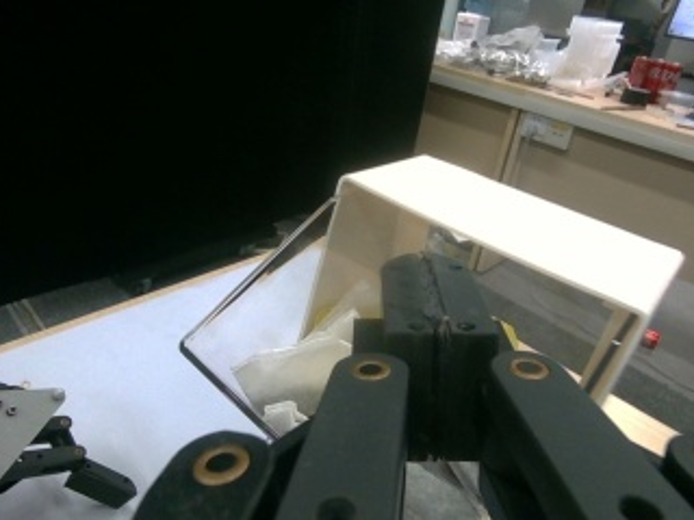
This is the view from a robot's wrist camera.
### What's the camera's distance to the spot at column 508, row 228? Give it in cm. Leave out the unit.
18.5

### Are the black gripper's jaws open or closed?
Closed, or nearly so

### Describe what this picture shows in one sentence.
A black robot gripper reaches toward a white box-like container with a clear panel on a pale tabletop, with a cluttered desk in the background.

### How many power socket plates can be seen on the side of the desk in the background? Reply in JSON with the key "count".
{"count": 1}

